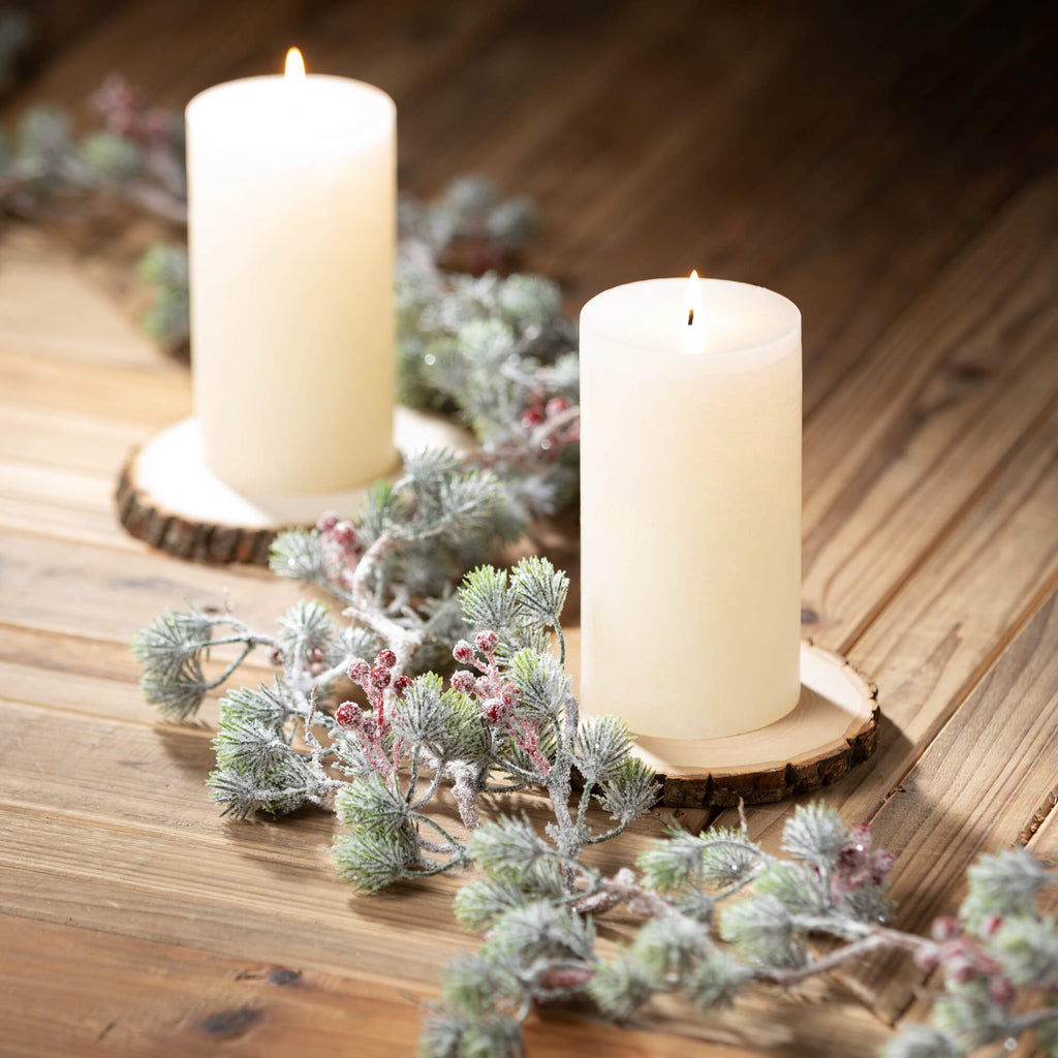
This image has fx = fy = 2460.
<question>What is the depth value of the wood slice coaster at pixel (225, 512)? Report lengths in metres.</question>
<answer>0.982 metres.</answer>
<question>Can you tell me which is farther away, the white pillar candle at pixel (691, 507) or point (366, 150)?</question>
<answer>Point (366, 150).</answer>
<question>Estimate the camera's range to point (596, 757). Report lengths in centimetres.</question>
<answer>77.5 centimetres.</answer>
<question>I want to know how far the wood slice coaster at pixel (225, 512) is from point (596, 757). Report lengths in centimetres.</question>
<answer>26.4 centimetres.</answer>
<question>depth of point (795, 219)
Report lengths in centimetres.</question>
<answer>126.5 centimetres.</answer>
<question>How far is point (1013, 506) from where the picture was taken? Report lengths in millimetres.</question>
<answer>1001 millimetres.</answer>
